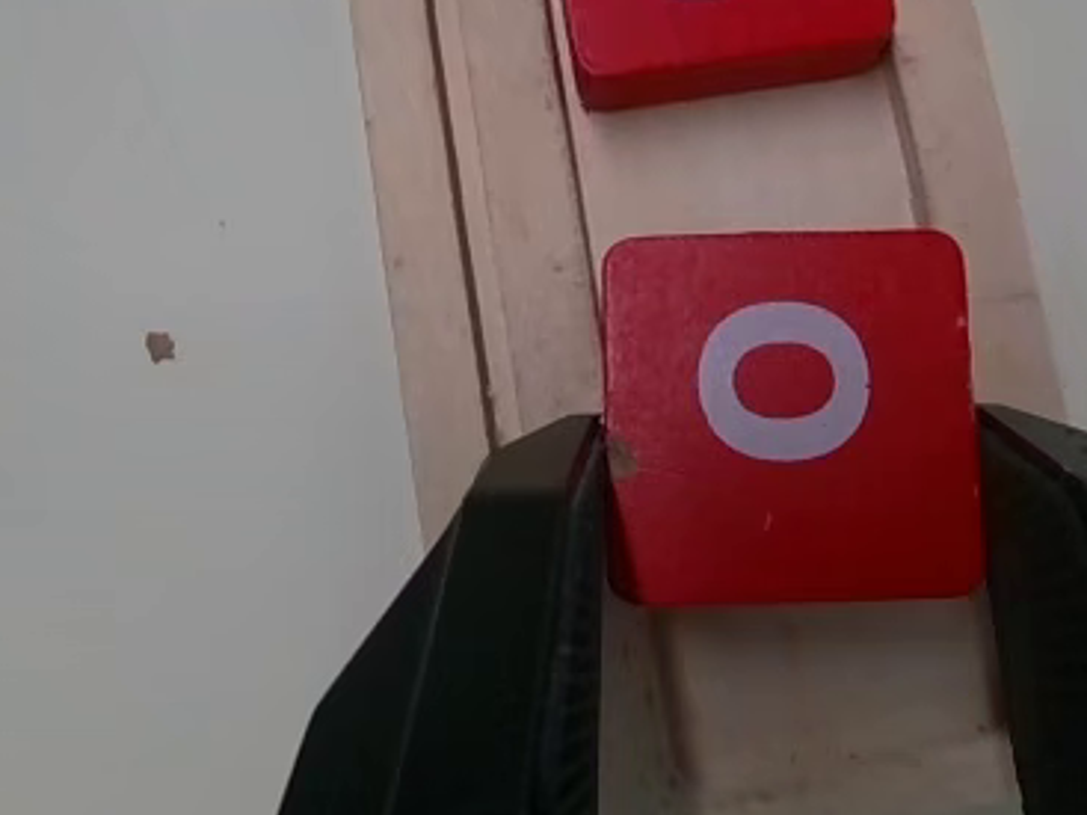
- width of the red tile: 0.029 m.
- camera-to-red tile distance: 0.093 m.
